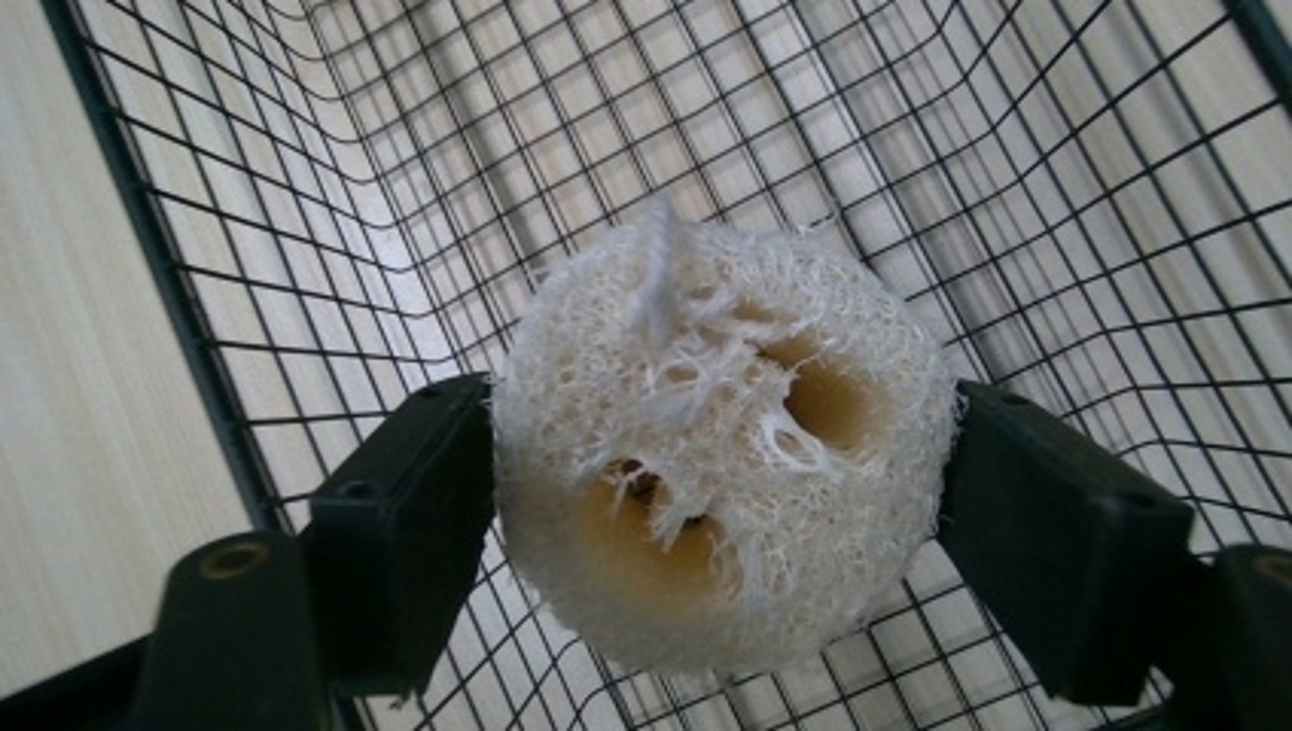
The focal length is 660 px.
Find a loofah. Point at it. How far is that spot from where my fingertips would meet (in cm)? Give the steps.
Where the fingertips would meet: pixel (696, 416), depth ≈ 11.2 cm
Loofah: pixel (723, 394), depth ≈ 7.1 cm
Ahead = object depth - fingertip depth = 7.1 - 11.2 = -4.1 cm
Right of the fingertips ≈ 0.0 cm
Down from the fingertips ≈ -0.5 cm
Total distance = sqrt(ahead^2 + right^2 + down^2) = sqrt((-4.1)^2 + 0.0^2 + (-0.5)^2) = 4.1 cm
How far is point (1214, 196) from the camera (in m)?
0.15
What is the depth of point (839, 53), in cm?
16.1
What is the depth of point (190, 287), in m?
0.10
